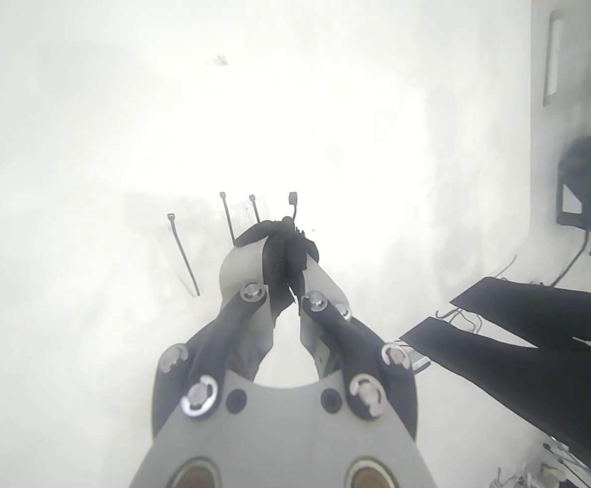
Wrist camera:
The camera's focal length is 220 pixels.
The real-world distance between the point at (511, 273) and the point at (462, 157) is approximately 2016 mm.
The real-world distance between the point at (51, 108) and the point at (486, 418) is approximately 3015 mm.
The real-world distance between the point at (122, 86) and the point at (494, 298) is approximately 1062 mm.
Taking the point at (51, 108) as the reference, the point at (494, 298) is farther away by 612 mm.
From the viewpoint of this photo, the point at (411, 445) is 52 mm away.
